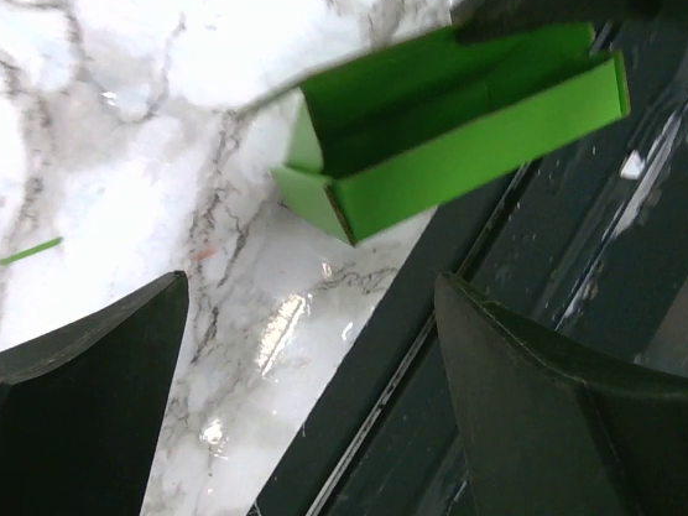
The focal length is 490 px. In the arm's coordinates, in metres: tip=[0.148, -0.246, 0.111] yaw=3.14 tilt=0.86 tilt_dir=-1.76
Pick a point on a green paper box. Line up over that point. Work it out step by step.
Green paper box: at (410, 125)
Going straight down, the gripper lands at: (277, 256)
Gap right in the picture: about 0.048 m
Gap up in the picture: about 0.057 m
Picture right, in the arm's axes = (cos(yaw), sin(yaw)) = (cos(3.14), sin(3.14)) = (-1.000, 0.002)
Picture up, in the arm's axes = (-sin(yaw), cos(yaw)) = (-0.002, -1.000)
Move = gap right * picture right + gap up * picture up = 0.048 * (-1.000, 0.002) + 0.057 * (-0.002, -1.000) = (-0.048, -0.057) m
New position = tip + move = (0.148, -0.246) + (-0.048, -0.057) = (0.100, -0.303) m
Length of the move = sqrt((-0.048)^2 + (-0.057)^2) = 0.075 m
Lined up already (within 0.02 m)? 0.075 >= 0.02, so no
